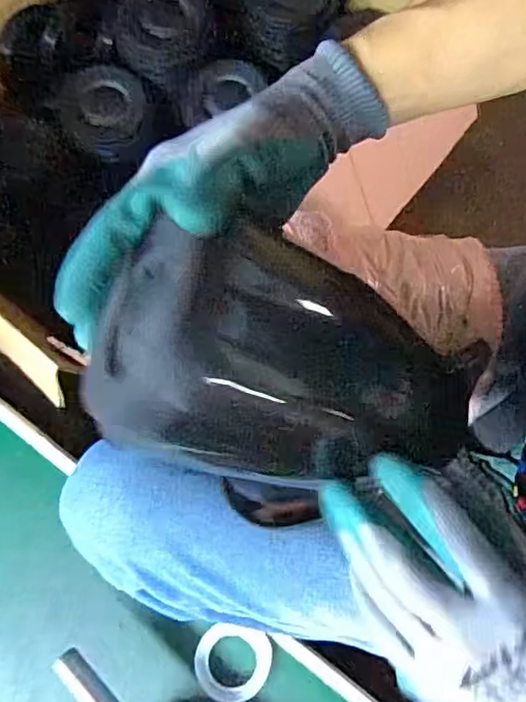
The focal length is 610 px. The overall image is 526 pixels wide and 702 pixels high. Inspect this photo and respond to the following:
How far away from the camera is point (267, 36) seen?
2.733 feet

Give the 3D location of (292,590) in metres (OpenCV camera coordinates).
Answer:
(0.021, 0.155, 0.395)

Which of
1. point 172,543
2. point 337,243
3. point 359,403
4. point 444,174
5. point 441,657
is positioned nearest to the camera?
point 441,657

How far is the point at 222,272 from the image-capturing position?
10.98 inches

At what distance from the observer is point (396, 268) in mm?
438

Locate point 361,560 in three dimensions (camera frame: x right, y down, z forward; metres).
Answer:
(0.049, 0.104, 0.299)

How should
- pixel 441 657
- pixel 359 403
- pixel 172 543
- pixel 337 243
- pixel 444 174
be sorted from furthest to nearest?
pixel 444 174
pixel 337 243
pixel 172 543
pixel 359 403
pixel 441 657

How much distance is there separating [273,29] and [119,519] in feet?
2.320

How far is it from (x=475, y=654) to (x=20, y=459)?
1.439ft

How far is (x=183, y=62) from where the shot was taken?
825 mm

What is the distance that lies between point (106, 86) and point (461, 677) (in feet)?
2.655

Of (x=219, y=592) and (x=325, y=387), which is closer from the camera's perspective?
(x=325, y=387)

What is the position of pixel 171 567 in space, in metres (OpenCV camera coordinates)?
(-0.056, 0.136, 0.394)

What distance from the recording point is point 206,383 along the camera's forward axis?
0.284 m

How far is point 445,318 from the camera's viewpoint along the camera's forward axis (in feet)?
1.424

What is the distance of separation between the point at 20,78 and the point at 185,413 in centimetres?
74.4

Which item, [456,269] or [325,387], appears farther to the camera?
[456,269]

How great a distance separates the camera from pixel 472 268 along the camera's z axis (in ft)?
1.519

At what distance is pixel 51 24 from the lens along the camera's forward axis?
822 mm

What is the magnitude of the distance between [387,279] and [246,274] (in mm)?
177

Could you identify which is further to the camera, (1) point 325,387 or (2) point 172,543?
(2) point 172,543

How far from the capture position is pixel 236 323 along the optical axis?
0.935 feet

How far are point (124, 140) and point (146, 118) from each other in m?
0.042
